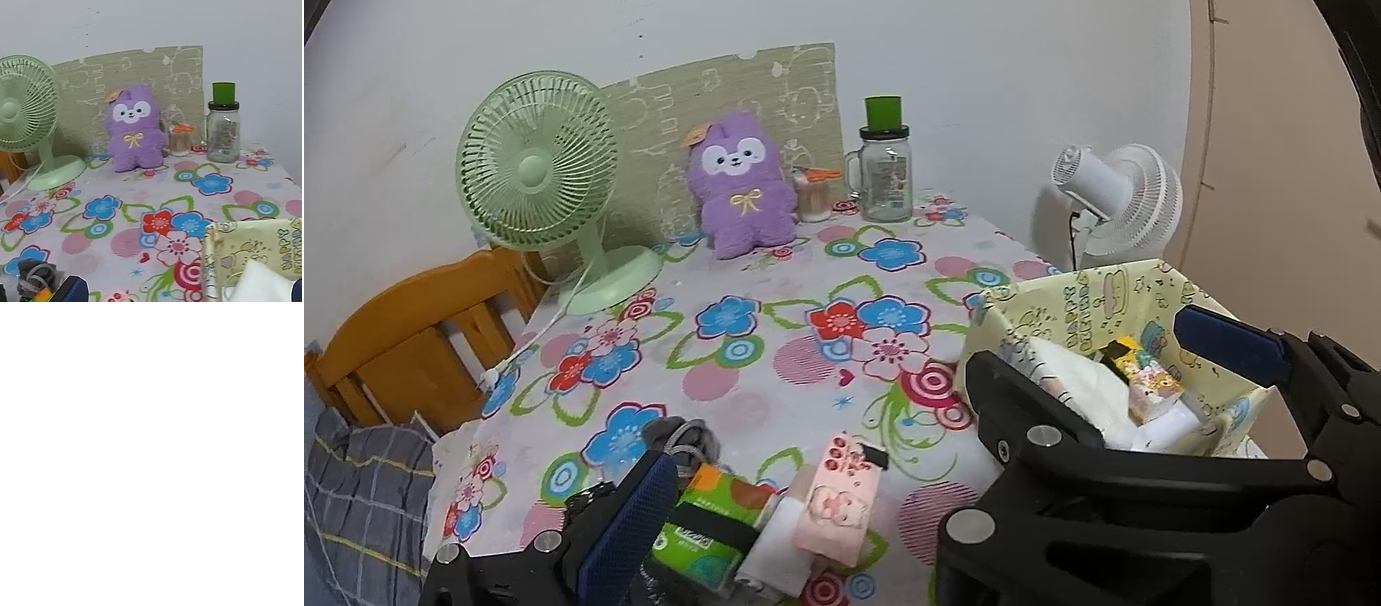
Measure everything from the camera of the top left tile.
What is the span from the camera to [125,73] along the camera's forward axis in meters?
0.665

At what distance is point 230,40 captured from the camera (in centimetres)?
61.7

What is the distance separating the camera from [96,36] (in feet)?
2.072

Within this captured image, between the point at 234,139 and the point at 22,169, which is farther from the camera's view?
the point at 22,169

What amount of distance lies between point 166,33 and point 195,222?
1.626 ft

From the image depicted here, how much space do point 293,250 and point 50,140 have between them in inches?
23.69

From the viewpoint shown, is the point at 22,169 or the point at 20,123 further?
the point at 22,169

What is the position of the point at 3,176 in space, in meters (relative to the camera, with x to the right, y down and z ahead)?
(-0.515, 0.058, 0.766)

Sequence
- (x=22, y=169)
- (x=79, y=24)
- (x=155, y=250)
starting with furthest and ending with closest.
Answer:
(x=22, y=169) > (x=79, y=24) > (x=155, y=250)

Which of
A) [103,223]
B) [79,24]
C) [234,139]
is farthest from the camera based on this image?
[79,24]

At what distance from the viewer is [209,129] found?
0.575m

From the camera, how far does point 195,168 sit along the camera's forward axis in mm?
569

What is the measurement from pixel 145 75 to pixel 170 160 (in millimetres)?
243

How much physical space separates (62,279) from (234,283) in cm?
22.7

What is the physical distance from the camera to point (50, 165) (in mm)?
622

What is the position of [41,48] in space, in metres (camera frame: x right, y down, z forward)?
(-0.318, -0.309, 0.640)

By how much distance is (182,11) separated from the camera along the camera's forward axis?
59.9 cm

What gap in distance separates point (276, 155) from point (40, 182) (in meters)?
0.680

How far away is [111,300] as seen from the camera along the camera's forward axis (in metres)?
0.241

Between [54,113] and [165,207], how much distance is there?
309mm

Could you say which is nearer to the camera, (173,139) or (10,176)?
(173,139)

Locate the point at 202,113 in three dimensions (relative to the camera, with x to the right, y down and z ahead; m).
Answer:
(0.139, -0.107, 0.693)

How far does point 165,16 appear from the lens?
60.7 cm
